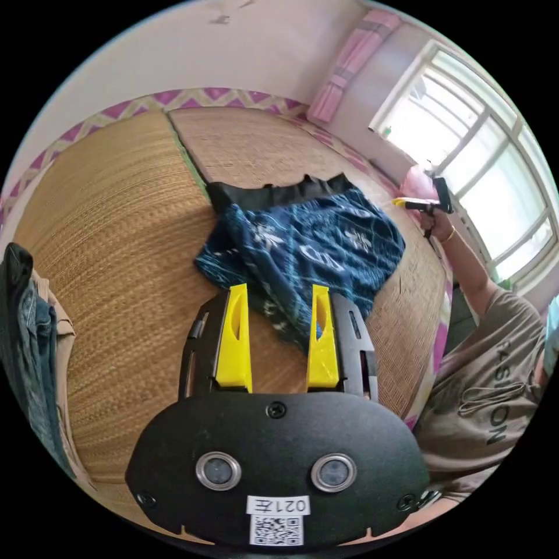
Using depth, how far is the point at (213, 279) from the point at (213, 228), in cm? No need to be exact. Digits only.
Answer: 20
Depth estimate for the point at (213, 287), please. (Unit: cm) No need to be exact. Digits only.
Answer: 47
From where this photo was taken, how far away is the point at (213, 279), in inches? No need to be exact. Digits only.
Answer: 18
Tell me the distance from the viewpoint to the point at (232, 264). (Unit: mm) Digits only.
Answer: 485
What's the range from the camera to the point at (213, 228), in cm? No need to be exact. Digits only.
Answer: 53
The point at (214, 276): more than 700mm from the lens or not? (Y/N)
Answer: N
